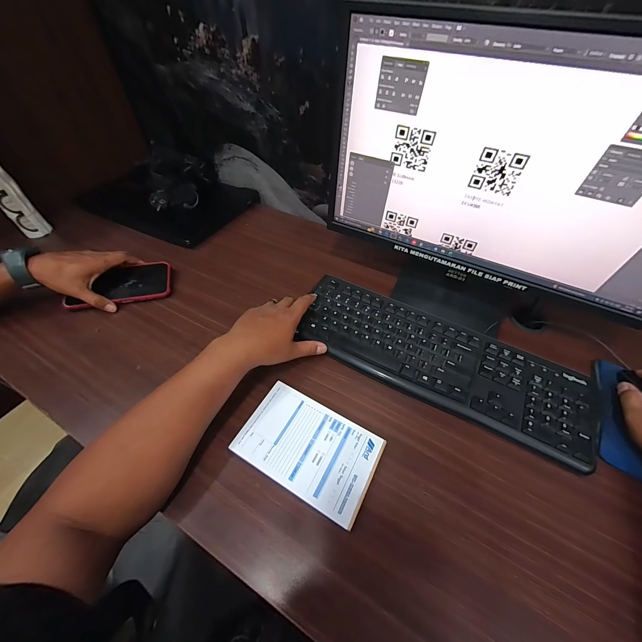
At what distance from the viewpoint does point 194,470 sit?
335mm

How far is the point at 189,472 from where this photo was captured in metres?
0.334

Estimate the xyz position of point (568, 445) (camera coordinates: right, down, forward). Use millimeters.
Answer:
(304, 153, 344)

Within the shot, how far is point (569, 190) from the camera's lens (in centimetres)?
33.8

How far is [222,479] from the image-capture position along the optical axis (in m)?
0.330

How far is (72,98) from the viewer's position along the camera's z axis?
64.8cm

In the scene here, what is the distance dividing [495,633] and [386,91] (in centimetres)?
59.5

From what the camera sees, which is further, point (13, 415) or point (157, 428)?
point (13, 415)

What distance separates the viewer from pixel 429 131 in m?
0.366

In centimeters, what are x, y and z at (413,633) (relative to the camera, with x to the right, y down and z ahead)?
(8.5, 28.6, 25.6)

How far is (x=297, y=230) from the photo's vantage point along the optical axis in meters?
0.695

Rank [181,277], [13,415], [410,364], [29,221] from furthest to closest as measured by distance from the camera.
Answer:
[13,415] > [29,221] > [181,277] > [410,364]

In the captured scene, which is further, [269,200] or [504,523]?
[269,200]

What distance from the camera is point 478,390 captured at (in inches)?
15.25

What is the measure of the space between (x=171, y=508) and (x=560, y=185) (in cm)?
58.9

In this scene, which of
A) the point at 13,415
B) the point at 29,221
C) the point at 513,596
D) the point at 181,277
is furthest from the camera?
the point at 13,415

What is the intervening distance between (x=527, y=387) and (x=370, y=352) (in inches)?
8.74

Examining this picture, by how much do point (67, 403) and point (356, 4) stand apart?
613 mm

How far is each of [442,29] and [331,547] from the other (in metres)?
0.563

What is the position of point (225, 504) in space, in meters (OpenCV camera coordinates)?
(-0.108, 0.207, 0.316)

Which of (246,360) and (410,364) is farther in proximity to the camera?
(410,364)

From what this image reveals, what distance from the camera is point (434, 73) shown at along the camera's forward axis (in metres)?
0.326

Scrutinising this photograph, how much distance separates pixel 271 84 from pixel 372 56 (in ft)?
0.967
